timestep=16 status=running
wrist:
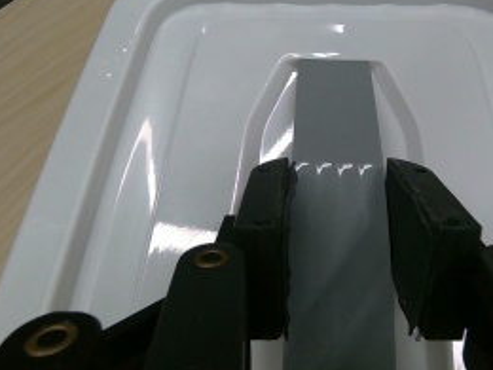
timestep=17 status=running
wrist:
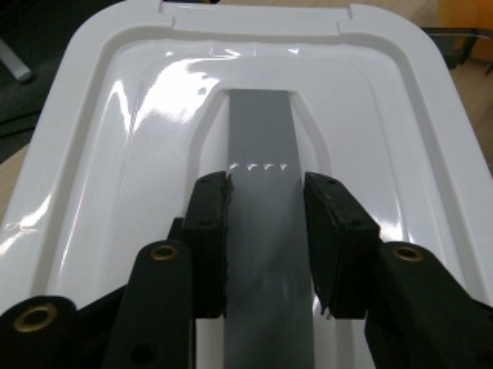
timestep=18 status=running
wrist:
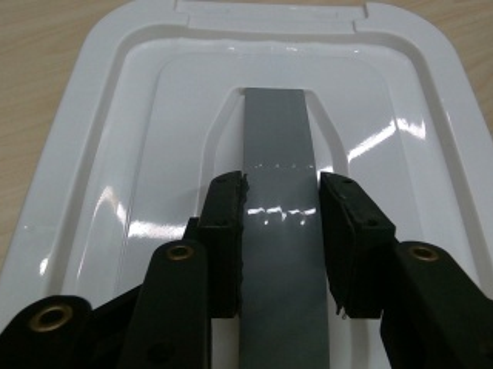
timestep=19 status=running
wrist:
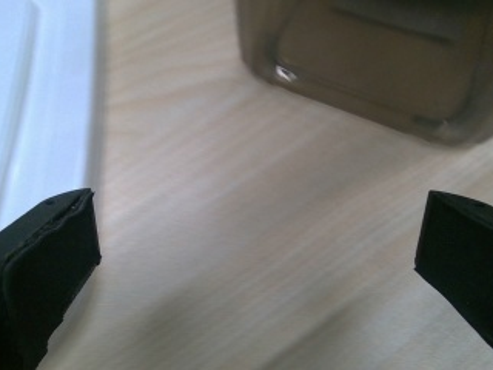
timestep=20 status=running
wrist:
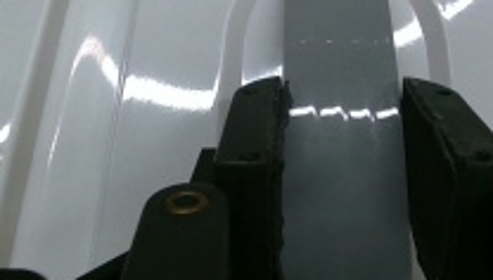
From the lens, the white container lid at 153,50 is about 12.4 cm away.
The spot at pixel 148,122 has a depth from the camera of 11.5 cm.
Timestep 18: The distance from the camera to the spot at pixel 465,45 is 24.3 cm.
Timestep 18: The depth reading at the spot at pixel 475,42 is 24.5 cm.
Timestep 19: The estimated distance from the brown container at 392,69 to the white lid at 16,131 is 18.7 cm.
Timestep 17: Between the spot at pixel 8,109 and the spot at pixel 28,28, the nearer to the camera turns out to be the spot at pixel 8,109.
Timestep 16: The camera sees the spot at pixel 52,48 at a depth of 35.6 cm.
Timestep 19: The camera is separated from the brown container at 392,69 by 17.4 cm.
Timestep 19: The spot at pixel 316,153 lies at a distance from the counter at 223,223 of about 5.3 cm.
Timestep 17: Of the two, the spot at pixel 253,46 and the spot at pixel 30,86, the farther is the spot at pixel 30,86.
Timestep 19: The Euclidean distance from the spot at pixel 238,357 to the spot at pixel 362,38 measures 17.1 cm.
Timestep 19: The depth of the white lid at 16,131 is 15.1 cm.
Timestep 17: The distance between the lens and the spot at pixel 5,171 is 37.4 cm.
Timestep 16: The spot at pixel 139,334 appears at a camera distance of 7.0 cm.
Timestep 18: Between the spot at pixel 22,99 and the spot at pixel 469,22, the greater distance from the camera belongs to the spot at pixel 469,22.
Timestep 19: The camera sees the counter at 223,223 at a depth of 13.4 cm.
